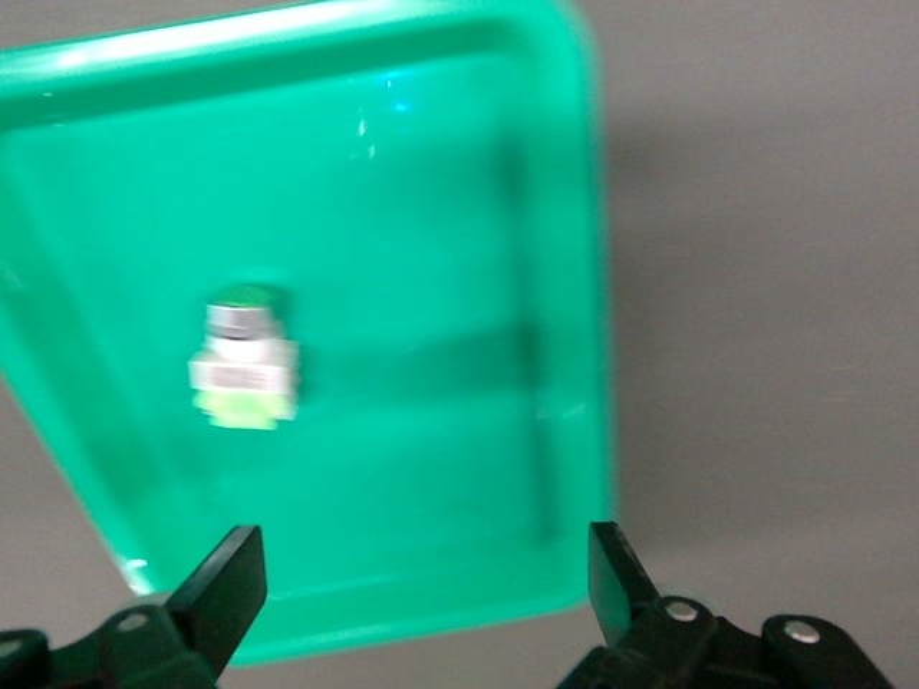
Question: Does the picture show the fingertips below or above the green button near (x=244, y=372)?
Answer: below

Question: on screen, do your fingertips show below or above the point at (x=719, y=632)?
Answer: above

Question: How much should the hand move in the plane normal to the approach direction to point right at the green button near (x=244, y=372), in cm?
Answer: left by 9.2 cm, up by 4.4 cm

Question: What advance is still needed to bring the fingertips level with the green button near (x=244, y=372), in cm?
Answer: 9.8 cm

